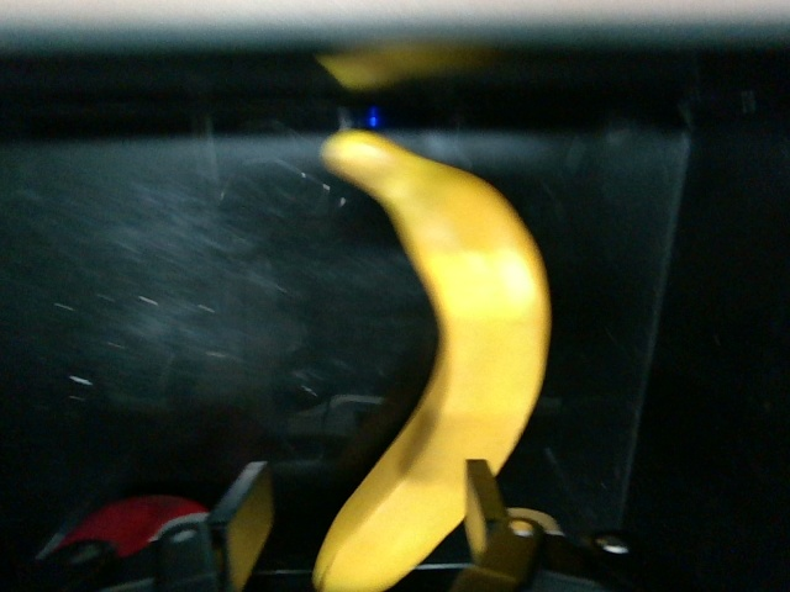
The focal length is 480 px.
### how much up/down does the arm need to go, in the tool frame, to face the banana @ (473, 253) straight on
7.8 centimetres up

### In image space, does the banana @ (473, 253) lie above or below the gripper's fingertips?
Above

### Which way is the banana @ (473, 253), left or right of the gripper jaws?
Right

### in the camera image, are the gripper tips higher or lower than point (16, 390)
Lower

